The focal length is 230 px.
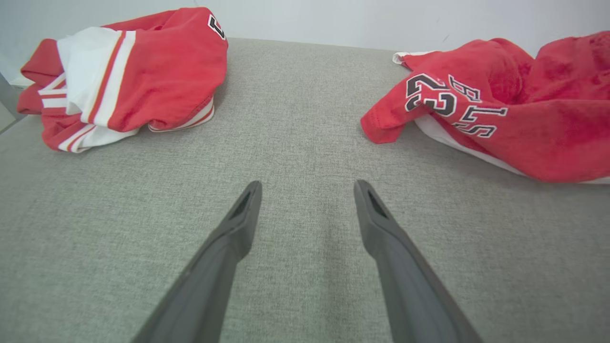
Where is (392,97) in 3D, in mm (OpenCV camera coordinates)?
(64, -62, 165)

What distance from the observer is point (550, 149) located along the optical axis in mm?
141

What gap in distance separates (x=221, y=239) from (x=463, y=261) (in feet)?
0.457

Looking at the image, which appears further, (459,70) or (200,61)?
(200,61)

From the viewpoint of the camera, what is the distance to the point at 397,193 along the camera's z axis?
0.519ft

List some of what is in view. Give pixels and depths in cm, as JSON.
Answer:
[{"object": "garment", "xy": [514, 109], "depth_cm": 13.8}]

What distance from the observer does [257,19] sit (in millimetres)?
501

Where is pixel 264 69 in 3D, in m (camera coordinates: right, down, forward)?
(-0.046, -0.131, 0.263)

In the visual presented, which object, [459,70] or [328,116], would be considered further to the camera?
[328,116]

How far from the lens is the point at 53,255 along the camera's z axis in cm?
12.6

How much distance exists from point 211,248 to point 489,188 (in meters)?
0.189

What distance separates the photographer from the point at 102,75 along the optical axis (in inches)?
6.30

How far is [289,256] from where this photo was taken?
133mm

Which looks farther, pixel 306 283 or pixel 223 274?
pixel 306 283

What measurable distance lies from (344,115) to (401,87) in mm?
56

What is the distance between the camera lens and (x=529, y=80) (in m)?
0.185

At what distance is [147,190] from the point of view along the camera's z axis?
0.497 ft

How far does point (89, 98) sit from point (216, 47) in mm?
118
